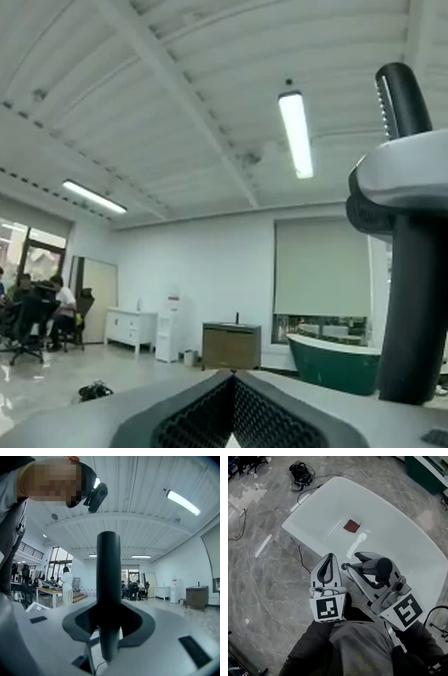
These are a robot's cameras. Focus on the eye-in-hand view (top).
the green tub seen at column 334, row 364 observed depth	193 centimetres.
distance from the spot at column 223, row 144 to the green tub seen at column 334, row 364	281 centimetres.
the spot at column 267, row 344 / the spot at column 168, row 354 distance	160 centimetres.
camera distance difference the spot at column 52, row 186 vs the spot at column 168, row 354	57 centimetres.
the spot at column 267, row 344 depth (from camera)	294 centimetres.
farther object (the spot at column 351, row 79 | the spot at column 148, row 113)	The spot at column 148, row 113.
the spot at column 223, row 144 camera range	244 centimetres.
